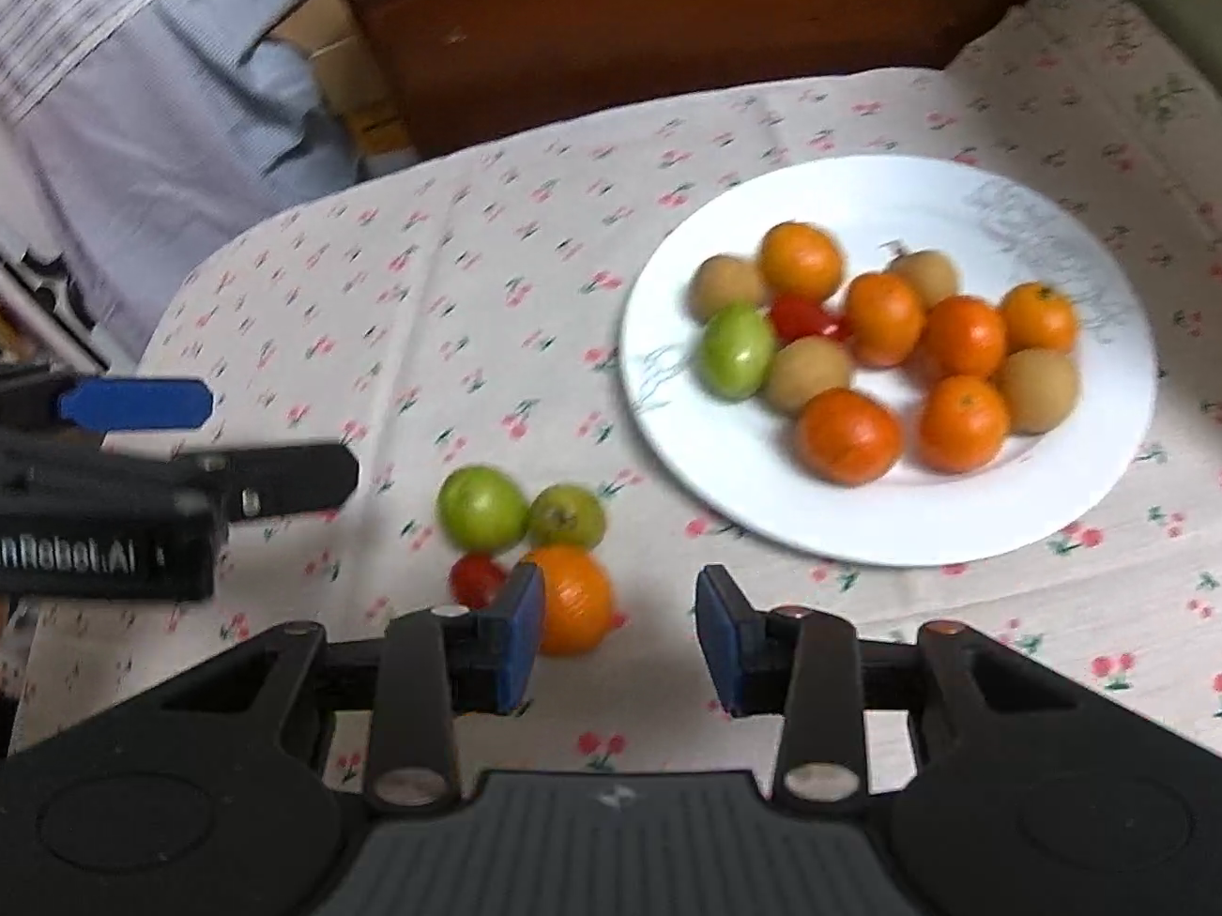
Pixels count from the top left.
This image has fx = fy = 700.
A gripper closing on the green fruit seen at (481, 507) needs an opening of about 3.1 centimetres.
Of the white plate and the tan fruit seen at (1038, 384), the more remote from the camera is the white plate.
